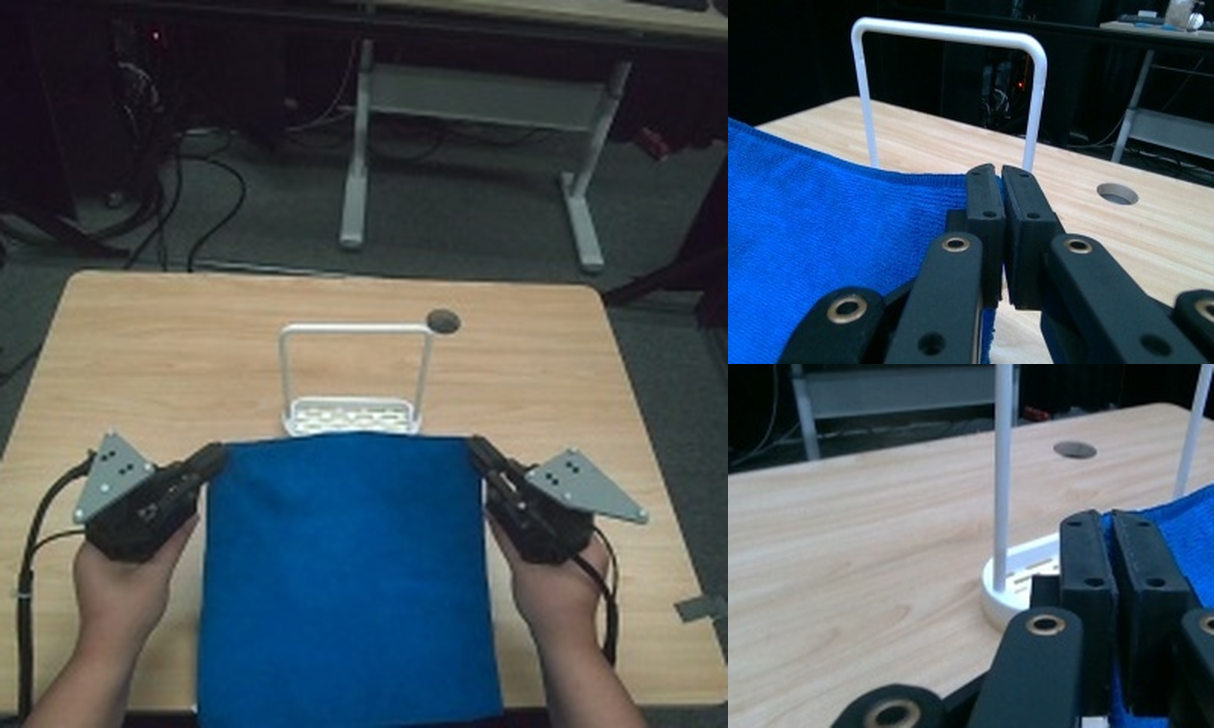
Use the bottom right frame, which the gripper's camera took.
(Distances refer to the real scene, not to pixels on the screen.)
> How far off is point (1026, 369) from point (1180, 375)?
About 98.5cm
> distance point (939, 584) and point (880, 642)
About 6.0cm
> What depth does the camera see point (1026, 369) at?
About 224.5cm
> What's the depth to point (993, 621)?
About 29.4cm
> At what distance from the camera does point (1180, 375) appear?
About 140.1cm
